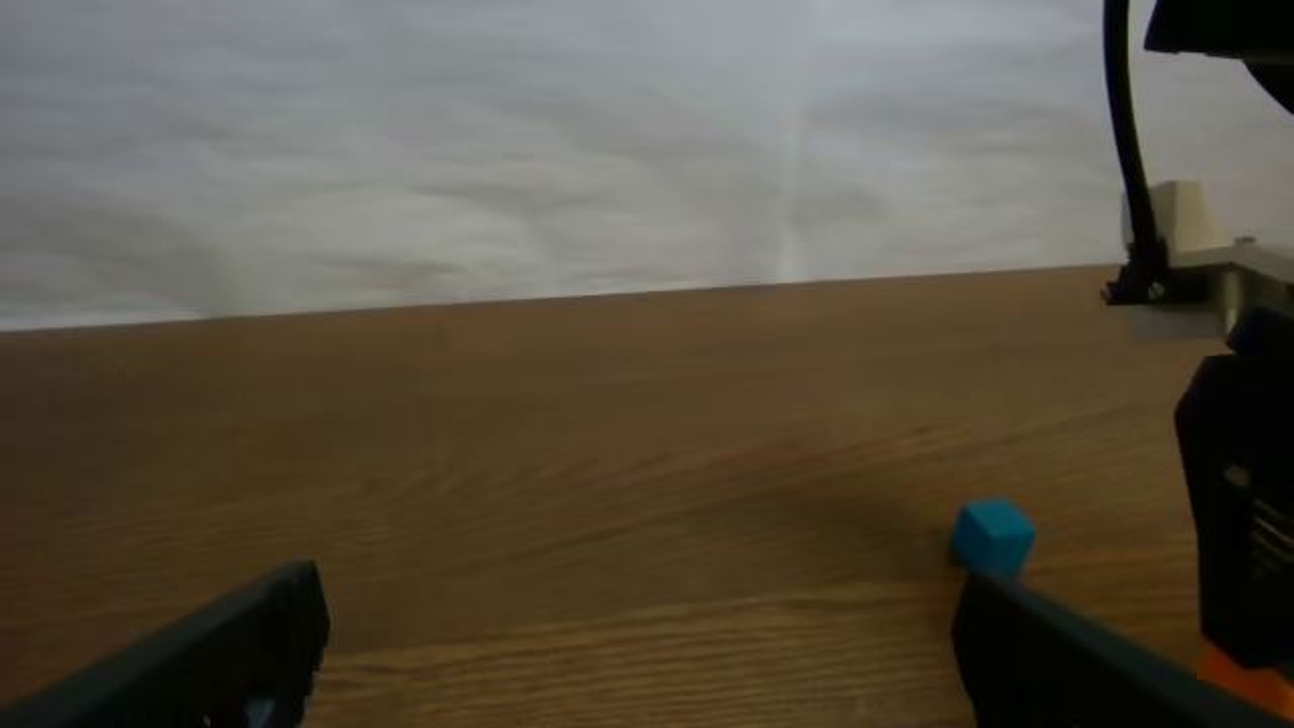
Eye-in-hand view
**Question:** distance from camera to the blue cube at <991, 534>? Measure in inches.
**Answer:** The estimated depth of the blue cube at <991, 534> from the camera is 13 inches.

